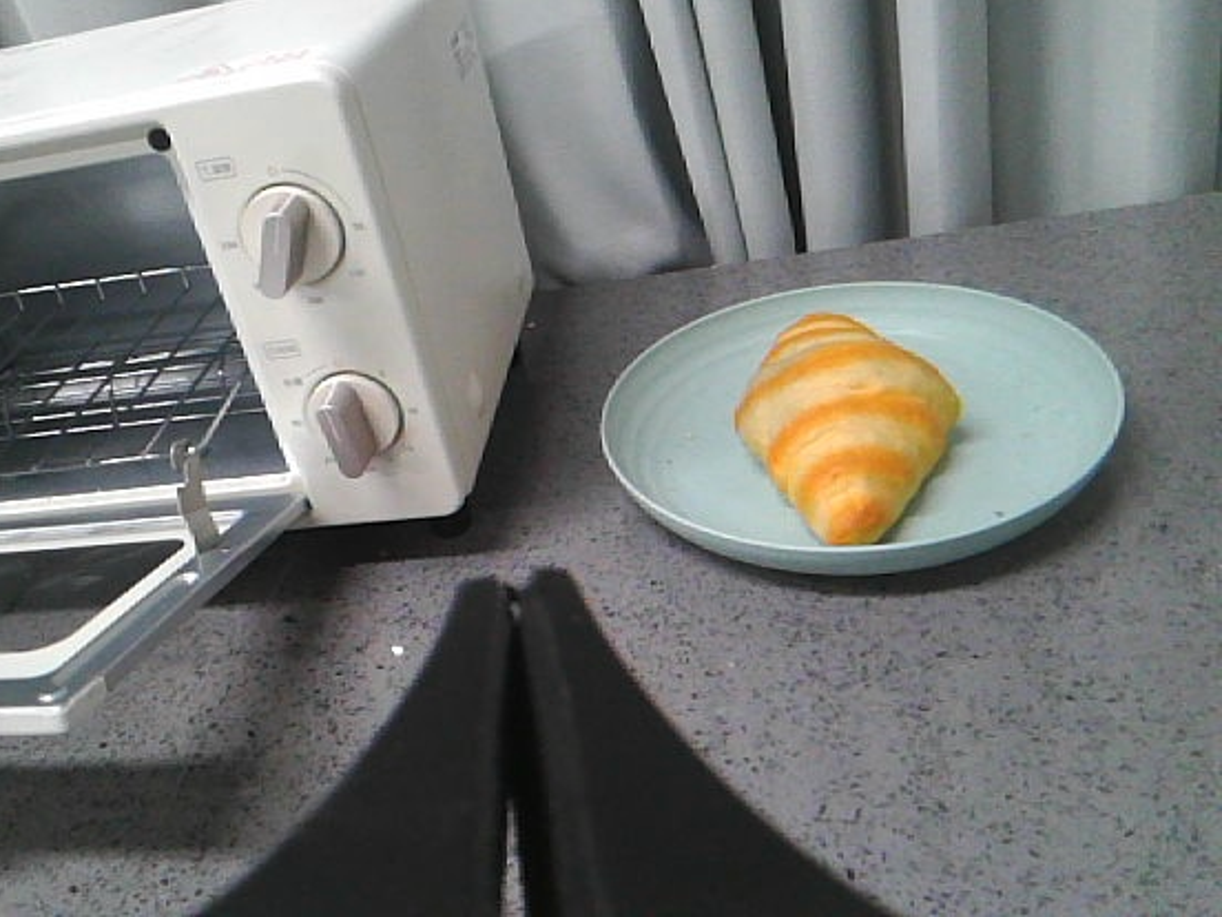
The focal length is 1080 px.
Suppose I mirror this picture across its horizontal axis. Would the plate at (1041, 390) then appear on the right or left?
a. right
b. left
a

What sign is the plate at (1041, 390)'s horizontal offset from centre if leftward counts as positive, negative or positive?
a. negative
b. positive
a

